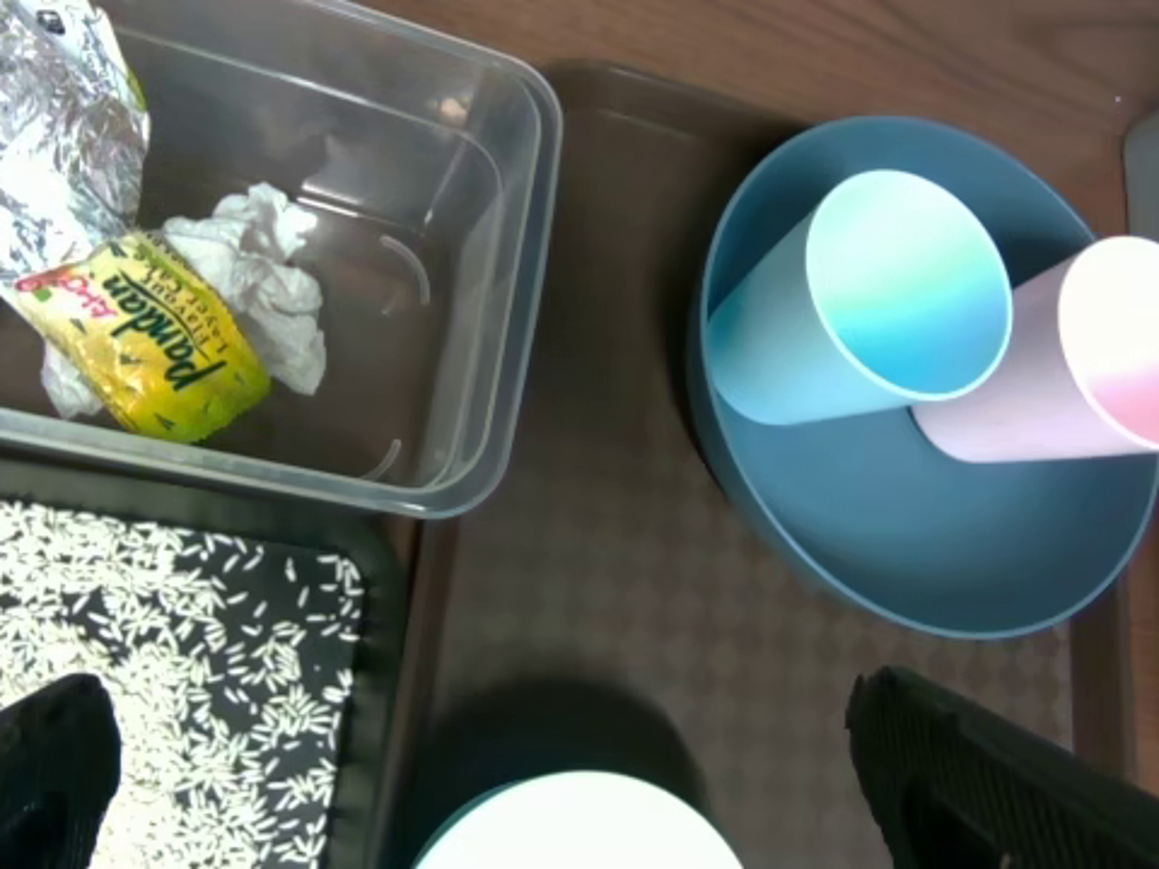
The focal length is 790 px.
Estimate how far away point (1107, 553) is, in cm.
29.3
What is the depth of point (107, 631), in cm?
24.9
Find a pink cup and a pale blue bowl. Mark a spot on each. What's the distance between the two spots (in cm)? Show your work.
Pink cup: at (1114, 382), depth ≈ 29.2 cm
Pale blue bowl: at (964, 546), depth ≈ 32.0 cm
Difference across the image ≈ 7.7 cm
Depth difference = 32.0 - 29.2 = 2.8 cm
Total distance = √(difference across the image² + depth difference²) = √(7.7² + 2.8²) = 8.2 cm
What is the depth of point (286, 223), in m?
0.274
